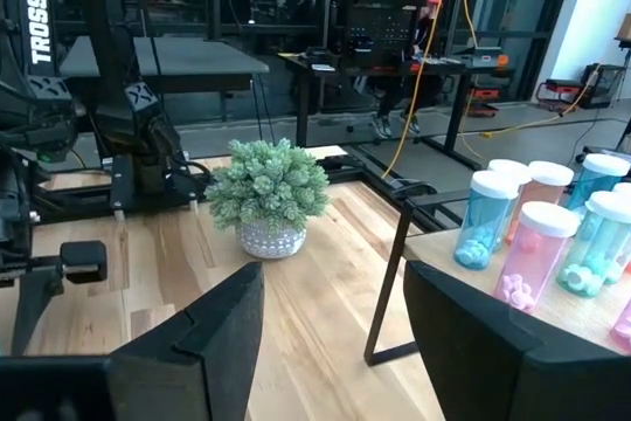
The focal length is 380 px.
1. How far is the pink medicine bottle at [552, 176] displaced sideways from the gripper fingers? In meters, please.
My estimate is 0.15 meters to the right.
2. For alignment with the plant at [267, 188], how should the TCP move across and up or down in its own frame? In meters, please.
It's 0.05 meters to the left and 0.07 meters down.
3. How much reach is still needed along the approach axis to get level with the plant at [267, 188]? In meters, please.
About 0.30 meters.
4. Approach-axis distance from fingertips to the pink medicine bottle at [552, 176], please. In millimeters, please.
It's 143 millimeters.
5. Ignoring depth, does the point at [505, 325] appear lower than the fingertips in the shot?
Yes.
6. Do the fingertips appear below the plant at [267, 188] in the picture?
Yes.
